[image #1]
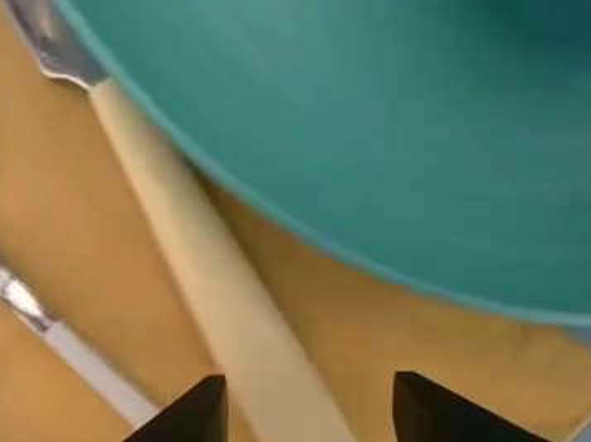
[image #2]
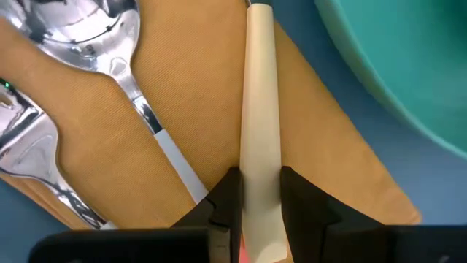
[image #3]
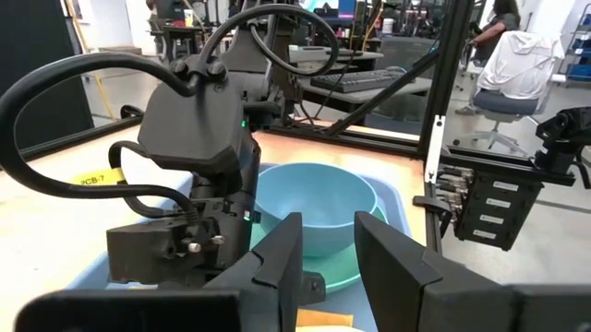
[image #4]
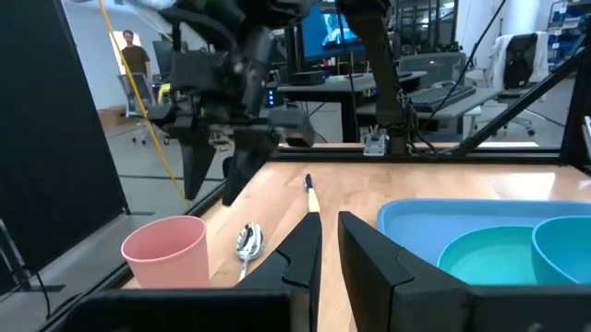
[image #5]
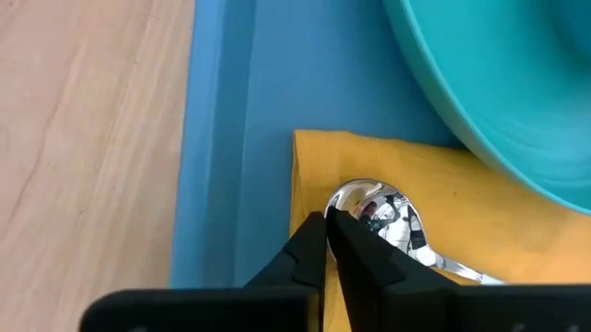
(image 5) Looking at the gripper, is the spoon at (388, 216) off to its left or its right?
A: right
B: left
A

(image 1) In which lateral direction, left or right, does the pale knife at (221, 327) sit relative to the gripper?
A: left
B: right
A

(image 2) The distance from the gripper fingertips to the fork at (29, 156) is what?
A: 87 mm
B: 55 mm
A

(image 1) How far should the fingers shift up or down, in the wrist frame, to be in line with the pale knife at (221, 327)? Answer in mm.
11 mm up.

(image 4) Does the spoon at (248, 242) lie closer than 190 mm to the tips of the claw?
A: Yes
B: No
B

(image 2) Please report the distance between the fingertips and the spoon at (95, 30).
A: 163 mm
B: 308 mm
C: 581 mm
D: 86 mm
D

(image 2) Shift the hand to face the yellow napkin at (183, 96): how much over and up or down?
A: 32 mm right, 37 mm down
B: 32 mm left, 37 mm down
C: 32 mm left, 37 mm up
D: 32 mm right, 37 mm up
C

